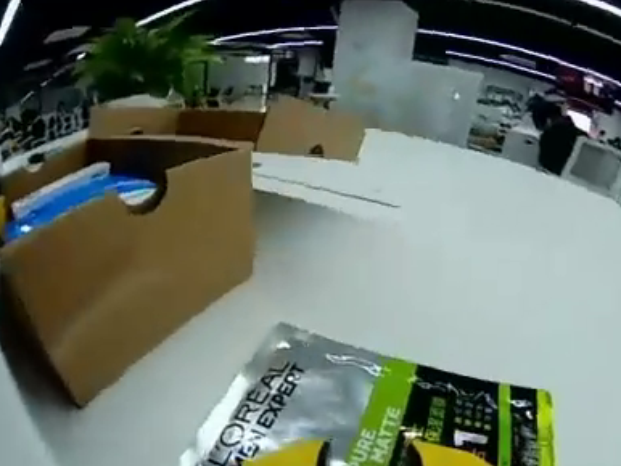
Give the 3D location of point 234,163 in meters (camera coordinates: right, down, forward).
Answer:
(-0.046, -0.043, 0.200)

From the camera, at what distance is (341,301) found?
0.720 ft

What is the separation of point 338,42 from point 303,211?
211.10 inches

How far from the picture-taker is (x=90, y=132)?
0.357m

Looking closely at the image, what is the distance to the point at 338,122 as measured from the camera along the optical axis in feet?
0.920

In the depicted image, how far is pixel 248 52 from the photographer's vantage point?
17.185ft

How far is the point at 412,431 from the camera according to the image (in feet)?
0.420

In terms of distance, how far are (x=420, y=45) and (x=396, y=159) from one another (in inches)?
196.36

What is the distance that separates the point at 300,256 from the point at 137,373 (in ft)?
0.510

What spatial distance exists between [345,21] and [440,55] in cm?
154.1

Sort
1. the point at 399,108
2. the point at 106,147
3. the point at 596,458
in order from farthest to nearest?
1. the point at 399,108
2. the point at 106,147
3. the point at 596,458

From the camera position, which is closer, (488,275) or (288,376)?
(288,376)

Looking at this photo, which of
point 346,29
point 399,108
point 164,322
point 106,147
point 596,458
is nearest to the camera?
point 596,458

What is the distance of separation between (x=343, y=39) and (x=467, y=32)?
1.878 meters

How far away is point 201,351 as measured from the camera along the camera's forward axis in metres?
0.177

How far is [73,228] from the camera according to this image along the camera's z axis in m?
0.123

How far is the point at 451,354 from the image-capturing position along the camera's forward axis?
0.173m

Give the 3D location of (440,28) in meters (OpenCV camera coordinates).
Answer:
(1.786, -3.210, 4.180)

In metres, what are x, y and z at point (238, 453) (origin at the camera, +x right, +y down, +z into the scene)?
(-0.034, 0.092, 0.119)

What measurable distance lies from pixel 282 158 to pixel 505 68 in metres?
5.087

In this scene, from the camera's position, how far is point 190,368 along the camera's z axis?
0.164 meters

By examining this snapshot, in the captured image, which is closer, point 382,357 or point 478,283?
point 382,357

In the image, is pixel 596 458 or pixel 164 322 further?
pixel 164 322
